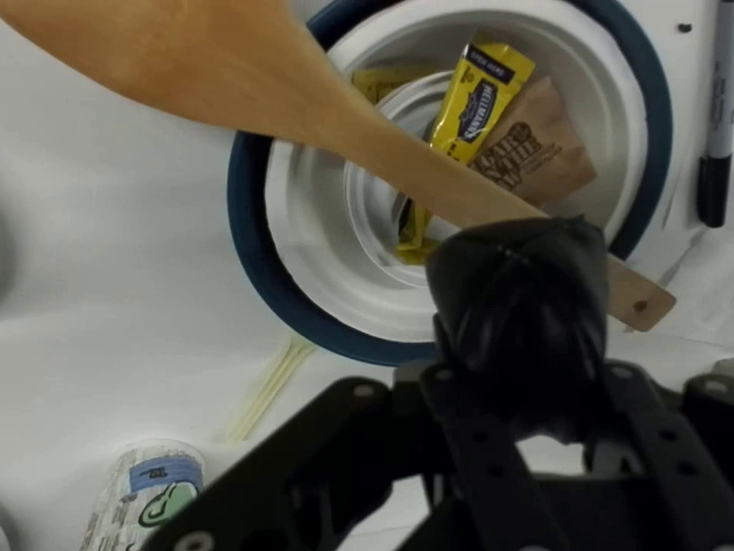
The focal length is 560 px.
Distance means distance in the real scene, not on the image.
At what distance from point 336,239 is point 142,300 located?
0.12 m

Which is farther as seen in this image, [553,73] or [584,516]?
[553,73]

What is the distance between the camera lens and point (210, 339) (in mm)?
324

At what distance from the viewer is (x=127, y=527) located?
1.039 feet

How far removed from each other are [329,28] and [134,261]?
0.545 ft

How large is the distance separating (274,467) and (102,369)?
0.869 feet

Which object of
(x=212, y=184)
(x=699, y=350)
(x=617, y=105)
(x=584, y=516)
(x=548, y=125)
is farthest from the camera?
(x=699, y=350)

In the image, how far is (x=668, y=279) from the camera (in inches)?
13.50

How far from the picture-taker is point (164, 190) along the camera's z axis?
10.46 inches

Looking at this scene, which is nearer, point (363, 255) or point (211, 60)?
point (211, 60)

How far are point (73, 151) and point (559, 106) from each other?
207 mm

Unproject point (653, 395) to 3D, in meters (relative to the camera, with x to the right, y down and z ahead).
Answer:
(0.061, 0.025, 0.116)

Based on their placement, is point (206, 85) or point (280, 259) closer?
point (206, 85)

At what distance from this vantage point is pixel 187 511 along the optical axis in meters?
0.09

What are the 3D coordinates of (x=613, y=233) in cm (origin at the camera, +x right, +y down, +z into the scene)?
(10.9, -1.9, 24.1)

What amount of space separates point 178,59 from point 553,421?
141 millimetres

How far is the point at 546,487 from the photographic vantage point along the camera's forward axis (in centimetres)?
9.2

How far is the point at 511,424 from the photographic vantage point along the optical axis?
12.8cm

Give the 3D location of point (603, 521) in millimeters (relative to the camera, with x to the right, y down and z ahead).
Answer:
(37, 38, 84)

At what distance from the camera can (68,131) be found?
244 millimetres

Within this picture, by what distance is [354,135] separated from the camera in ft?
0.60

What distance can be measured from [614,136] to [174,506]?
30.6 cm

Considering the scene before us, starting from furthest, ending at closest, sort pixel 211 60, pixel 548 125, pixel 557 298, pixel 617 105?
pixel 548 125 > pixel 617 105 > pixel 211 60 > pixel 557 298
